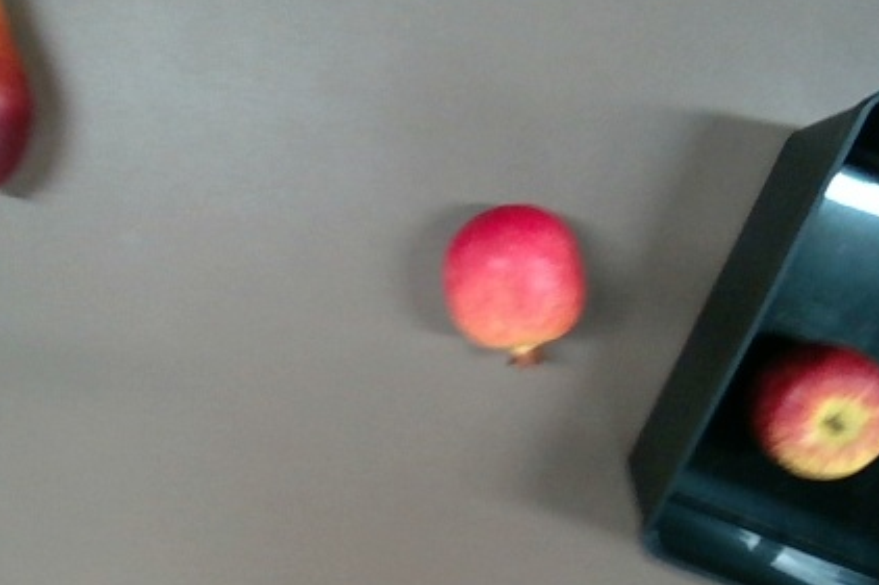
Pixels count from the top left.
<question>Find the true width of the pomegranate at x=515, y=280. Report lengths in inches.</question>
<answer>The pomegranate at x=515, y=280: about 2.9 in.</answer>
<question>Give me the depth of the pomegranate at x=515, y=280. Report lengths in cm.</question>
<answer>It's 40.6 cm away.</answer>
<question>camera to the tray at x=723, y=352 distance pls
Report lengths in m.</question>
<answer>0.402 m from the camera.</answer>
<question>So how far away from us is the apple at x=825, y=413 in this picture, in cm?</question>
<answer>41.8 cm, roughly.</answer>
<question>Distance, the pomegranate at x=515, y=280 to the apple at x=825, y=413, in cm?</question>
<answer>The distance is about 17.7 cm.</answer>
